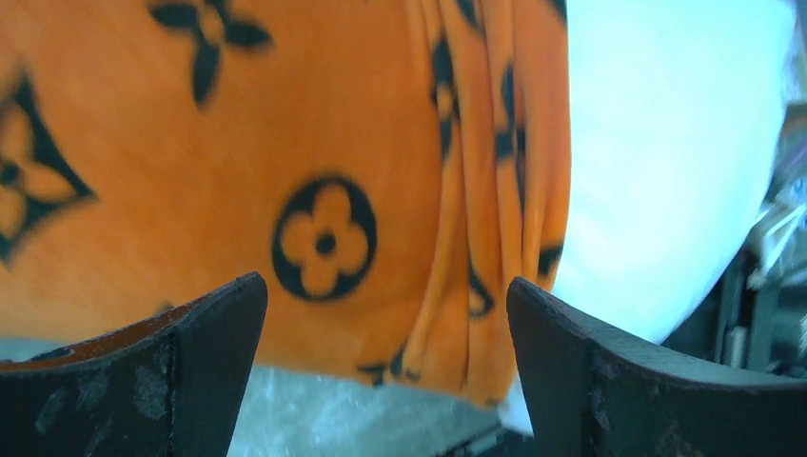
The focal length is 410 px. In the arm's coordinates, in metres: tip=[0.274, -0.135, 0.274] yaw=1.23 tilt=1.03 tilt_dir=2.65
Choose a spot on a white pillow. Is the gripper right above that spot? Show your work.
White pillow: at (677, 62)
Where the gripper would land: (361, 279)
Error right in the picture: about 0.171 m
Error up in the picture: about 0.124 m
Picture right, in the arm's axes = (cos(yaw), sin(yaw)) = (cos(1.23), sin(1.23)) = (0.334, 0.942)
Picture up, in the arm's axes = (-sin(yaw), cos(yaw)) = (-0.942, 0.334)
Move = error right * picture right + error up * picture up = 0.171 * (0.334, 0.942) + 0.124 * (-0.942, 0.334) = (-0.060, 0.202) m
Goal = tip + move = (0.274, -0.135) + (-0.060, 0.202) = (0.214, 0.067) m
Distance to move = sqrt((-0.060)^2 + 0.202^2) = 0.211 m
Lined up (within 0.02 m)? 0.211 >= 0.02, so no
